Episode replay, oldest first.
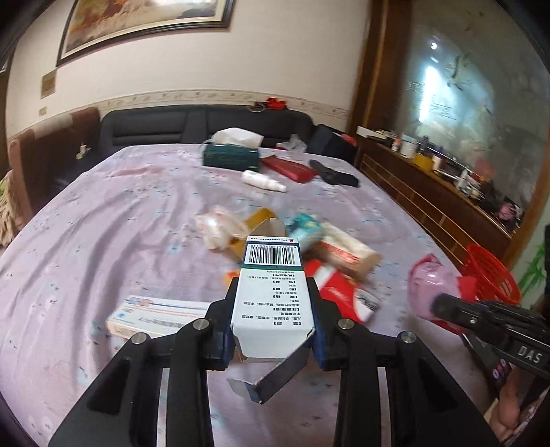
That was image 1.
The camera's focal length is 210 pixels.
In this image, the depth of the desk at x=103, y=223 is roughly 26 centimetres.
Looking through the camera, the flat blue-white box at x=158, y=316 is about 15 centimetres away.
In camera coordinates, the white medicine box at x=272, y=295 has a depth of 9 centimetres.
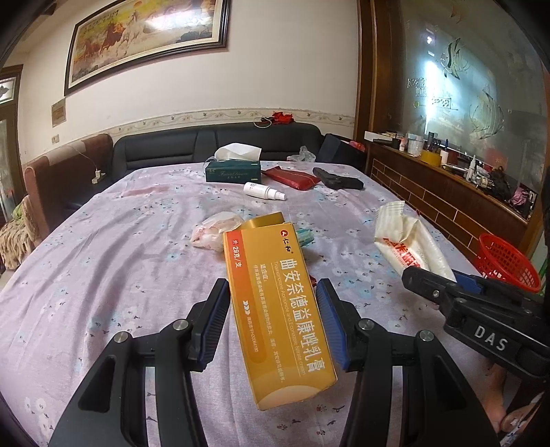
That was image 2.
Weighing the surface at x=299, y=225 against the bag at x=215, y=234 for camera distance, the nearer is the bag at x=215, y=234.
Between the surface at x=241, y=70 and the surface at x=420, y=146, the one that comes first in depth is the surface at x=420, y=146.
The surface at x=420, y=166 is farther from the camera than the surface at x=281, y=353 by 68 centimetres.
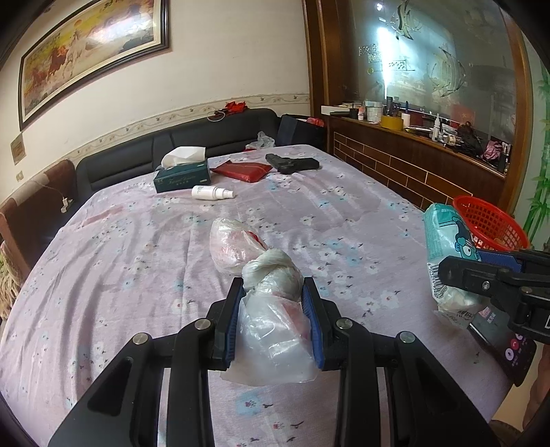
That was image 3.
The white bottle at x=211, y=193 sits 42 centimetres from the camera.
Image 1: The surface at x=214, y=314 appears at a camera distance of 9 centimetres.
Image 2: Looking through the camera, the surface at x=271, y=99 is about 155 centimetres away.
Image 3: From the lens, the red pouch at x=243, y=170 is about 52 centimetres away.
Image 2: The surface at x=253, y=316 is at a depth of 10 centimetres.
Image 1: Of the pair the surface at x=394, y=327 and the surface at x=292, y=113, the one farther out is the surface at x=292, y=113.
